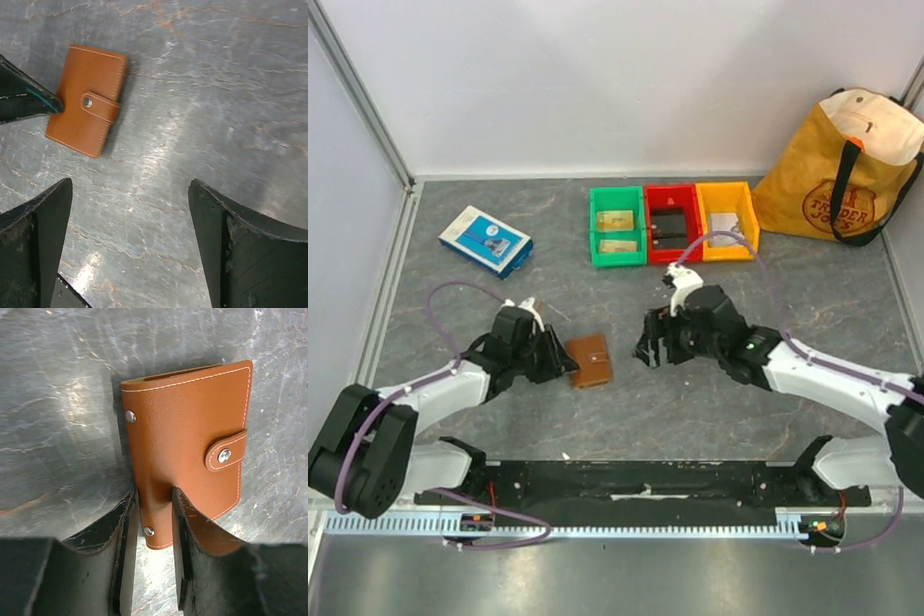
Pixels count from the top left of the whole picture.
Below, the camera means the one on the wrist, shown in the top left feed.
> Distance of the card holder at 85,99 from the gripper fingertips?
5.2 inches
